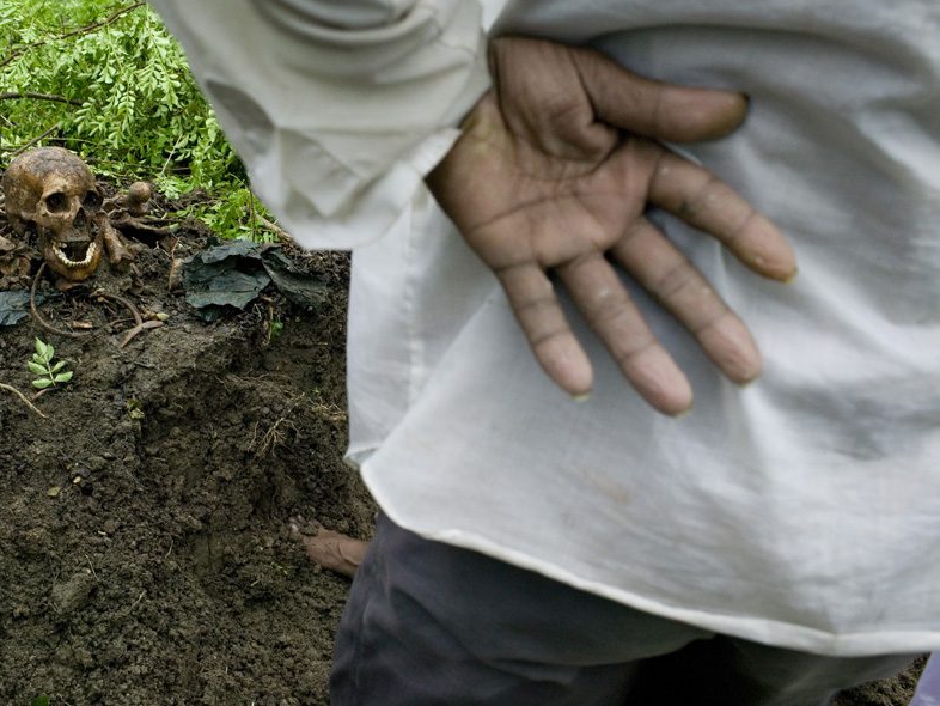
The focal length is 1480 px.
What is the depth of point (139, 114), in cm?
266.4
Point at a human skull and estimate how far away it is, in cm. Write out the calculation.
Pixel: (58, 208)
Edge pixels: (30, 150), (89, 275)
Apparent size = √((89 - 30)² + (275 - 150)²) = 138 px
Physical size ≈ 20.4 cm
Distance from the camera = focal length × physical size / apparent size = 1480 × 20.4 / 138 = 218.8 cm
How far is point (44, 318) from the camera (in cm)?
217.0
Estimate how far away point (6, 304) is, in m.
2.168
